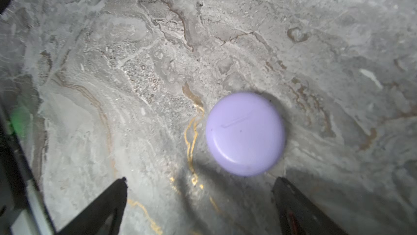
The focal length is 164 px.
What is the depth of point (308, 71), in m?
0.114
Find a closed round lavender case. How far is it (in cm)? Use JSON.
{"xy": [245, 134], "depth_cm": 9.8}
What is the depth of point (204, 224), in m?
0.111
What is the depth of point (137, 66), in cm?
16.6
